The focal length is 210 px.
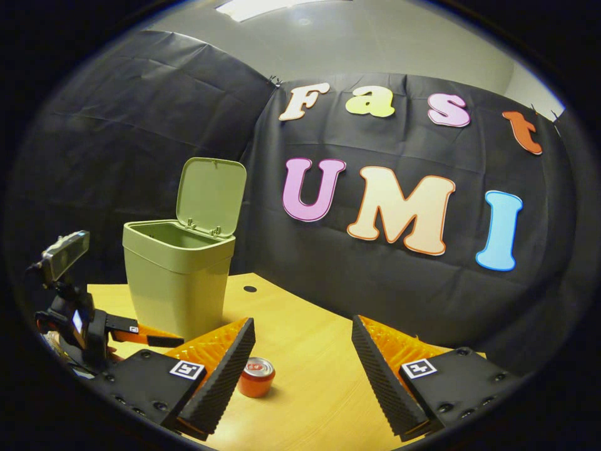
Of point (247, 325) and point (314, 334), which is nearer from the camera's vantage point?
point (247, 325)

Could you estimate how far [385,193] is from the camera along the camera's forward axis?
63.1 centimetres

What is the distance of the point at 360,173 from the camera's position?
2.281 feet

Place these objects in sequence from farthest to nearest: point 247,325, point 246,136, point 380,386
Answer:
1. point 246,136
2. point 247,325
3. point 380,386

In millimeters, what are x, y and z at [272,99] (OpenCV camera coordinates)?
(-177, -917, 1065)

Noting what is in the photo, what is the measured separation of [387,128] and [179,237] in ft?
2.64

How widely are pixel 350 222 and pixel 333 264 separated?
0.583ft

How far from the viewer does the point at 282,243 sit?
858 millimetres

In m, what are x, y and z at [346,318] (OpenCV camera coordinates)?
(0.166, 0.369, 0.646)

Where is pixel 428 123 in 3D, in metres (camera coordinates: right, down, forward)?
(0.471, -0.449, 0.568)

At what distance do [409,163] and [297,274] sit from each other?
2.068ft

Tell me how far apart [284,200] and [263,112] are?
2.435 ft

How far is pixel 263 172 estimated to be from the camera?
99.5 centimetres

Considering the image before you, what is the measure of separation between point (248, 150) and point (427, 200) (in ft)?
3.22

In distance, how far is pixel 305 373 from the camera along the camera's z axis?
33.9 centimetres

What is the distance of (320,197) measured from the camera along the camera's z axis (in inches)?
30.54

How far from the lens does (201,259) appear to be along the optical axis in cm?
31.8

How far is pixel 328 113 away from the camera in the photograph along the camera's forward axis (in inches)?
32.36

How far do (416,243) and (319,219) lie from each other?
0.36m

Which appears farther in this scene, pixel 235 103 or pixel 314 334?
pixel 235 103

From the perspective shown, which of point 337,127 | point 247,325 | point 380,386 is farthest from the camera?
point 337,127

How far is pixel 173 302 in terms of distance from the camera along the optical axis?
0.934 ft

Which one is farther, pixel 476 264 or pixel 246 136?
pixel 246 136
